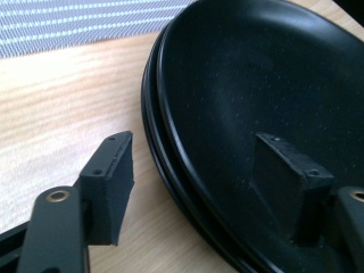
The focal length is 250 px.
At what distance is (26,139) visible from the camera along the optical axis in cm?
12.8

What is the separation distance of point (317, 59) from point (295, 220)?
182 millimetres

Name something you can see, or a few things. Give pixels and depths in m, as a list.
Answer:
- pan (282,85): 0.195 m

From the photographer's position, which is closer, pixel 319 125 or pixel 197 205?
pixel 197 205

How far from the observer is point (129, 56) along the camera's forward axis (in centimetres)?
18.4

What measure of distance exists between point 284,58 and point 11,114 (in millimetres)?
199

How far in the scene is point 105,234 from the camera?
0.07m

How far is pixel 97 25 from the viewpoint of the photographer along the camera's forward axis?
0.19 meters

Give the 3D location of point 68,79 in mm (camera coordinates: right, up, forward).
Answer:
(-73, 36, 155)

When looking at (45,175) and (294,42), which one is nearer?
(45,175)

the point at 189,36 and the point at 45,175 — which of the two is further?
the point at 189,36

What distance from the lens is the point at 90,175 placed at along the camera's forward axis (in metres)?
0.07

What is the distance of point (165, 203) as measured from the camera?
138mm

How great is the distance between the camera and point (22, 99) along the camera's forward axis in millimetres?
138

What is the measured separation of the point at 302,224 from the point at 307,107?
5.74 inches

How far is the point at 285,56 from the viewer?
20.5 centimetres

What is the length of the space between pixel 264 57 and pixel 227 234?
6.10 inches

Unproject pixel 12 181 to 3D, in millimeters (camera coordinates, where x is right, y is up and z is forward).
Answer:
(-83, -22, 116)
